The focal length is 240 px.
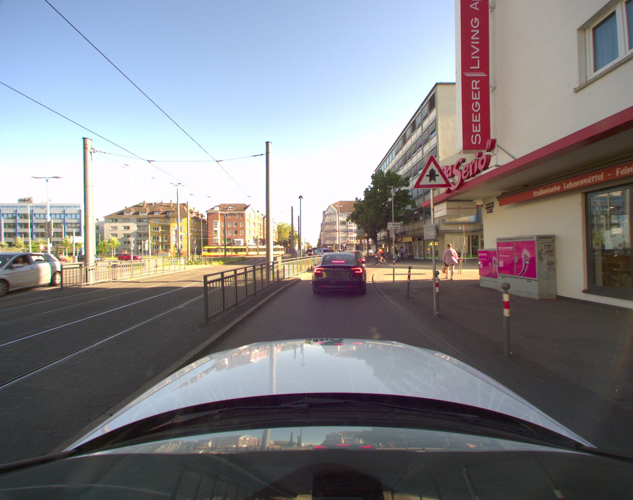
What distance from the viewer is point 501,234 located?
8.20 meters

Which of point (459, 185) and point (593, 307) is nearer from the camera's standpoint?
point (593, 307)

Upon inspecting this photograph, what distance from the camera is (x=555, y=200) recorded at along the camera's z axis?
636 centimetres

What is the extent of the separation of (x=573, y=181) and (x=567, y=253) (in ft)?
5.89

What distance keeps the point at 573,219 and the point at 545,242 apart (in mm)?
775

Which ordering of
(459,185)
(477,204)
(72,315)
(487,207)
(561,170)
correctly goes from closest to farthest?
(72,315)
(561,170)
(459,185)
(487,207)
(477,204)

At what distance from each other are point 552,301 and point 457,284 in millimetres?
3512

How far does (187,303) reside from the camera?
21.2 feet

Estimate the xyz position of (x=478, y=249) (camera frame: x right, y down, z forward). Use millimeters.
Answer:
(5855, 30, 8817)

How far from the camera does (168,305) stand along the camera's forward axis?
20.7 ft

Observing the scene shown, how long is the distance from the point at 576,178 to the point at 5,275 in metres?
17.4

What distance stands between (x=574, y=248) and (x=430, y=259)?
947 inches

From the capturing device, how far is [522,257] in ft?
22.3

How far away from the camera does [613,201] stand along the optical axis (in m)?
8.64

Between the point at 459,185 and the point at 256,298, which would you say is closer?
the point at 256,298

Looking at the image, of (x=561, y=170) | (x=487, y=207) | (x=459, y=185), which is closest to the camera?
(x=561, y=170)

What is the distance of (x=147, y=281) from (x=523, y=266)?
1504cm

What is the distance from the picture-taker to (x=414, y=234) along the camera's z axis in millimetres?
29083

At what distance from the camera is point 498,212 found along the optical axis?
8333 mm

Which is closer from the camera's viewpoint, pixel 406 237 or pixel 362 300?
pixel 362 300

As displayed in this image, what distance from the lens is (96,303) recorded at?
21.4ft

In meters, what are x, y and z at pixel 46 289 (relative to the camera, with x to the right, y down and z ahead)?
(-11.15, 1.63, 9.63)

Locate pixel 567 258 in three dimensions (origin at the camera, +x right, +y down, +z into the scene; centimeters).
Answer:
(633, 26, 607)
